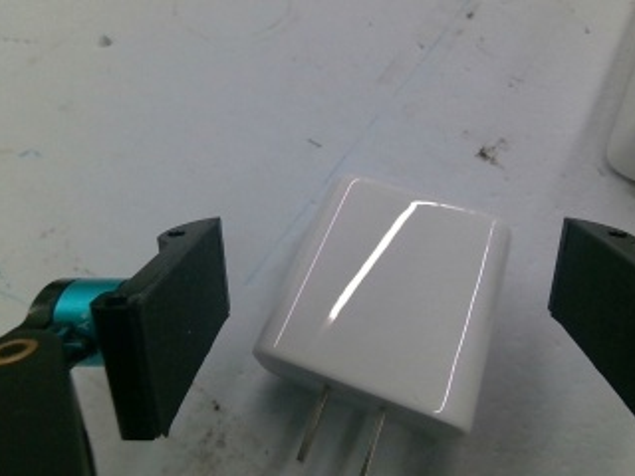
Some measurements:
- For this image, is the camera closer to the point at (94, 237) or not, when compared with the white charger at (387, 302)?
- Nope.
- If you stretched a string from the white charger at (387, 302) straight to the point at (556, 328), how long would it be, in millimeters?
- 55 mm
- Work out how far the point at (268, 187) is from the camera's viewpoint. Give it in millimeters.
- 141 mm or so.
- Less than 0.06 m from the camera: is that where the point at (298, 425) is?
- Nope.
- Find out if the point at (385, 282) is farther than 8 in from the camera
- Nope.
